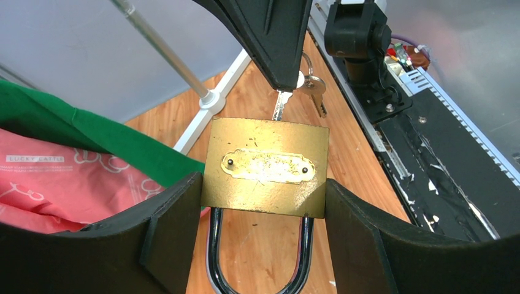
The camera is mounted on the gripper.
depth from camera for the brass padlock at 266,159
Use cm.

13.9 centimeters

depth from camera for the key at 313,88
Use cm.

18.0 centimeters

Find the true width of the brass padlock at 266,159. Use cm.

6.4 centimeters

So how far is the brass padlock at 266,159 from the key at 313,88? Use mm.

70 millimeters

